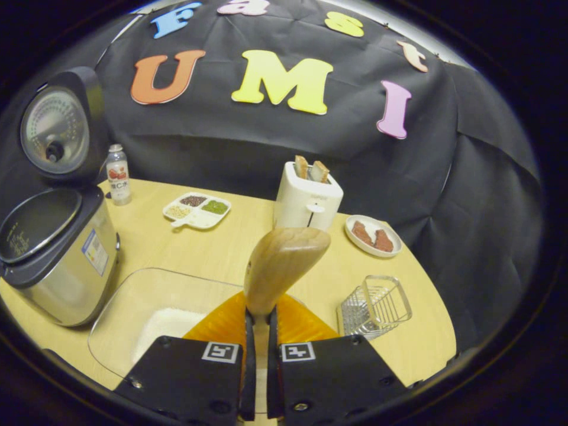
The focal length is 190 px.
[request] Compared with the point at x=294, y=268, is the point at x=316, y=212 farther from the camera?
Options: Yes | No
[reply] Yes
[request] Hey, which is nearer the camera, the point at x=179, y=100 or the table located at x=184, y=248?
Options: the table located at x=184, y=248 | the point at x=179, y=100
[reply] the table located at x=184, y=248
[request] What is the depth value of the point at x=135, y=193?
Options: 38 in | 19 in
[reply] 19 in
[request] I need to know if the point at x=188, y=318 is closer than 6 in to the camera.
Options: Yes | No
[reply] No
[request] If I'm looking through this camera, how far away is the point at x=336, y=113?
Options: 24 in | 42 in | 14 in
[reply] 24 in
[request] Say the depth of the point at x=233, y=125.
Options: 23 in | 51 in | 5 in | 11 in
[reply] 23 in
